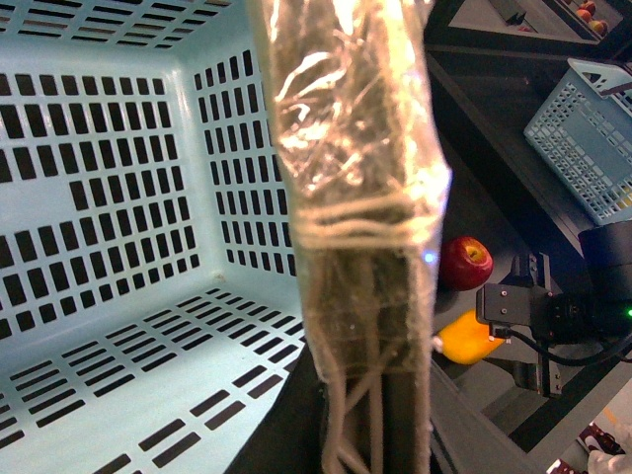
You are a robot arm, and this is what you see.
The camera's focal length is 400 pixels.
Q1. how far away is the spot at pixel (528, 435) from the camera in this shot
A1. 471 mm

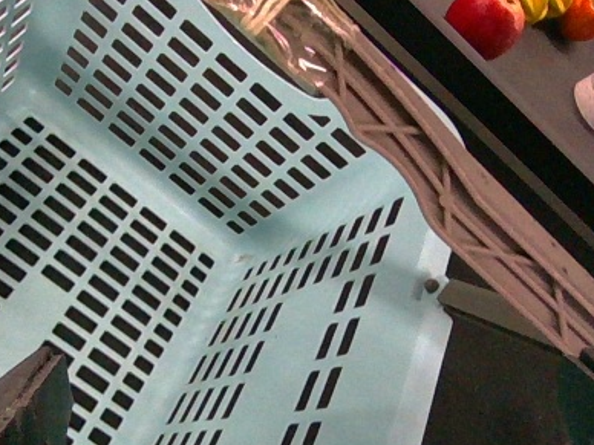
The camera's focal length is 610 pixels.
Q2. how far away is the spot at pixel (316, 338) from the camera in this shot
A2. 325 mm

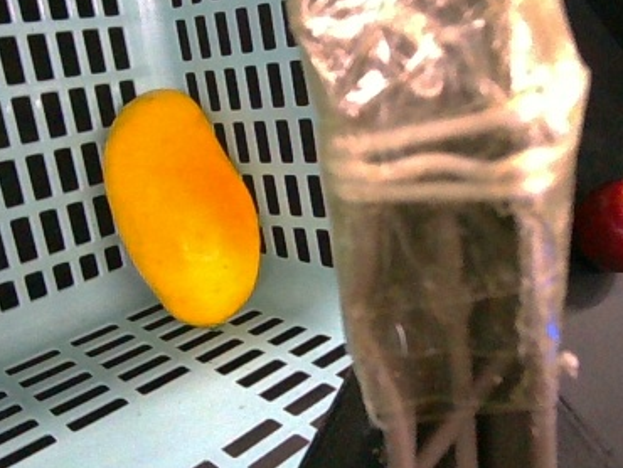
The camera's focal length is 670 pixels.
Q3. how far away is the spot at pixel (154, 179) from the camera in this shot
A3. 304 mm

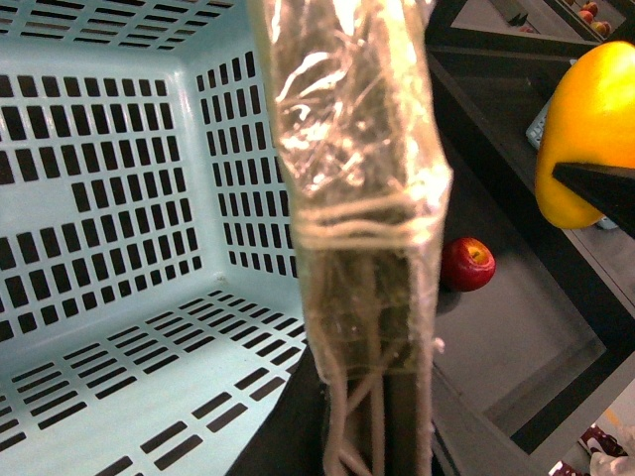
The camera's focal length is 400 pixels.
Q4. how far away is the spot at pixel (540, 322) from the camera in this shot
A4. 653 mm

